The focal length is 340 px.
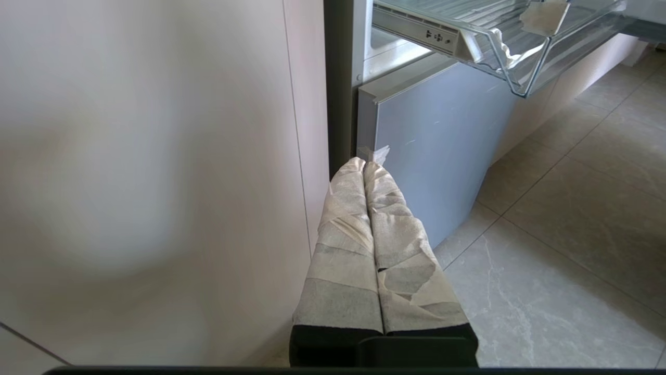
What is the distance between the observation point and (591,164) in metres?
1.589

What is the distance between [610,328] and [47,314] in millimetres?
1425

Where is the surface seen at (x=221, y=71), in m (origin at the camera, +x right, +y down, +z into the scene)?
(-0.133, -0.144, 0.425)

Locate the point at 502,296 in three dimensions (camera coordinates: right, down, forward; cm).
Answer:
(57.8, 36.2, 113.8)

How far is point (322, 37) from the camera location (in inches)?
19.80

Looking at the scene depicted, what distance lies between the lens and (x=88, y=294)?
47.4 cm

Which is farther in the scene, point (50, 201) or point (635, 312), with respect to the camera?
point (635, 312)

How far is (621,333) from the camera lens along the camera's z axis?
3.467 ft

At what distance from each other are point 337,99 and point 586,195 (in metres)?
1.399

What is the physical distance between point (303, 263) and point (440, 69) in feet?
1.720

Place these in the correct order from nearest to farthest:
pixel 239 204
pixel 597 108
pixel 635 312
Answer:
pixel 239 204
pixel 635 312
pixel 597 108

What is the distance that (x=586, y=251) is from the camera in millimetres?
1261

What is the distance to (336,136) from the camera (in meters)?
0.665

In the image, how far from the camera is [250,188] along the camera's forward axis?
1.885 ft

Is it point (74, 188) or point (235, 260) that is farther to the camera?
point (235, 260)

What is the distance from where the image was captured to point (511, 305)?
3.657 feet

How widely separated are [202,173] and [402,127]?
0.354m

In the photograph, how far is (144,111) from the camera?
0.391m

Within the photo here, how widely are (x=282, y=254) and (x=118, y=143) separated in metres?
0.427

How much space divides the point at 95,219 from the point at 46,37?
21.2cm

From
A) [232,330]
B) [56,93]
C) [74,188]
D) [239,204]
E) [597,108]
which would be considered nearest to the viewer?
[56,93]

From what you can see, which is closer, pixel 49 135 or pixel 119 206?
pixel 49 135

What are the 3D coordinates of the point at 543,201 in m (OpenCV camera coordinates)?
(0.902, 0.054, 1.432)
